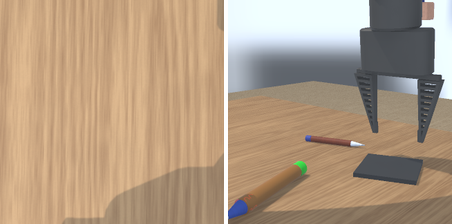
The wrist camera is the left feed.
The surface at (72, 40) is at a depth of 0.19 m.
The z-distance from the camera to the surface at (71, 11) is 0.19 m.
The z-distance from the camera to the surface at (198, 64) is 0.19 m.
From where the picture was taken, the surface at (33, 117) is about 0.18 m away.
